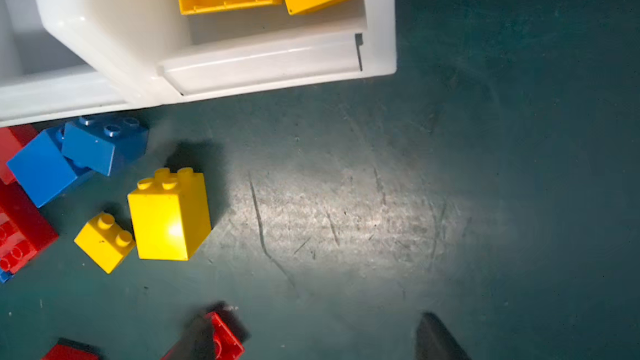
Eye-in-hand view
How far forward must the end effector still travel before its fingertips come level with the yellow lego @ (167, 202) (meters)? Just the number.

0.108

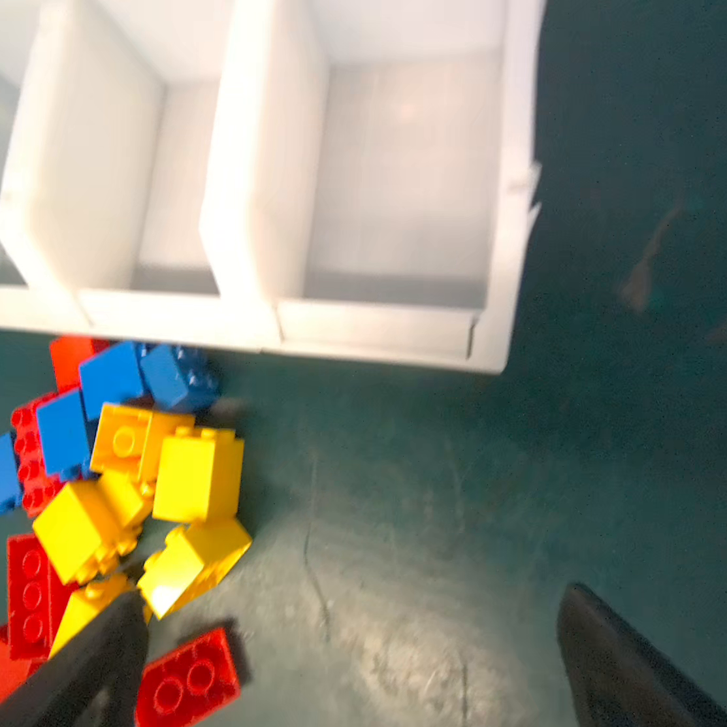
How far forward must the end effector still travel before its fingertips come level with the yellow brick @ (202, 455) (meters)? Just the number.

0.122

